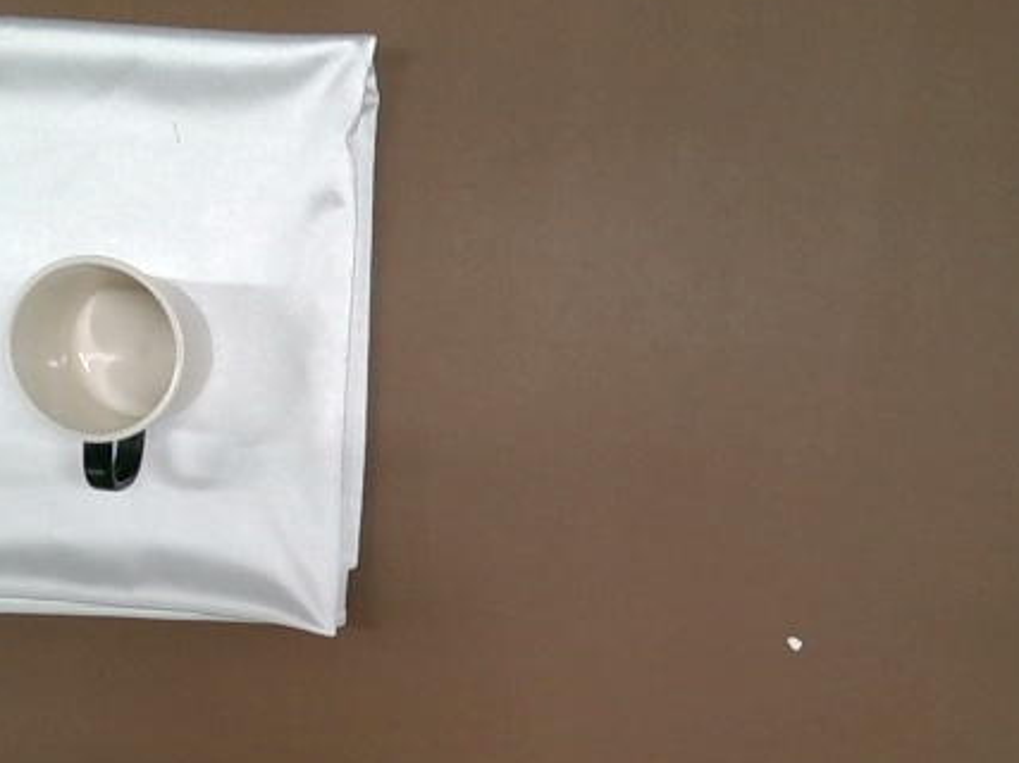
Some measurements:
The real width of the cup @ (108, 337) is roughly 10 centimeters.
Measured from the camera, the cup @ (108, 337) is 55 centimeters away.
